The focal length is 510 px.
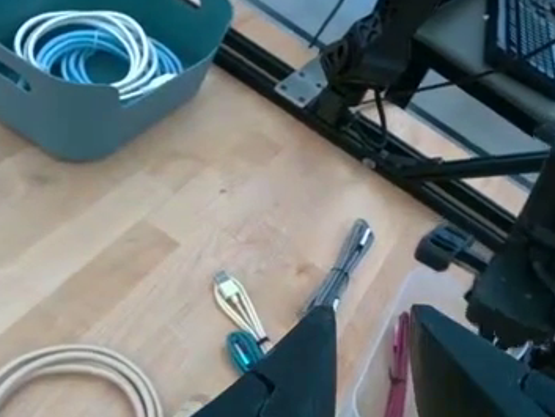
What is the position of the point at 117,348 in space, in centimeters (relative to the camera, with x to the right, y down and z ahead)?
(-13.5, 11.9, 44.0)

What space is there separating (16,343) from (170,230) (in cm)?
17.5

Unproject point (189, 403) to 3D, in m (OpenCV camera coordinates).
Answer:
(-0.072, 0.162, 0.421)

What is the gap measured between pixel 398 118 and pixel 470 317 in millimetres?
505

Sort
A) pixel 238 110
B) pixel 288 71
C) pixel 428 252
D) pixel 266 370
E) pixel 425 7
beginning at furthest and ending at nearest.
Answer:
pixel 288 71, pixel 238 110, pixel 425 7, pixel 428 252, pixel 266 370

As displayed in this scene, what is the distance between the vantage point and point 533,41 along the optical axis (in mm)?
955

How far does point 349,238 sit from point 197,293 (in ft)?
0.646

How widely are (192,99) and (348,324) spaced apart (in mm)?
358

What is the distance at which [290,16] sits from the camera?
8.694 feet

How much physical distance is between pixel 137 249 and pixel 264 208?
0.155 m

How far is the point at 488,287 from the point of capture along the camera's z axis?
34.7 centimetres

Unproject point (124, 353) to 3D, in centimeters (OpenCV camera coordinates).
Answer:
(-12.9, 12.3, 43.9)

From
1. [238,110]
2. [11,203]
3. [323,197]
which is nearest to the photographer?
[11,203]

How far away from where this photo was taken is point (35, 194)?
517mm

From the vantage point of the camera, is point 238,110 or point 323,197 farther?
point 238,110

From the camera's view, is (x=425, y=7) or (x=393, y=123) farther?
(x=393, y=123)

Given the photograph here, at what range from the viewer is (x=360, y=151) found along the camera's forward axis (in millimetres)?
705

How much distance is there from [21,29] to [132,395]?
414 millimetres

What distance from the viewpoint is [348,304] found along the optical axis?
1.784ft

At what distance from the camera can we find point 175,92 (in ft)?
2.000

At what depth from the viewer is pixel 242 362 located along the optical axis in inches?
17.83

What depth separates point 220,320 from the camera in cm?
48.6

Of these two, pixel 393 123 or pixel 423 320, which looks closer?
pixel 423 320
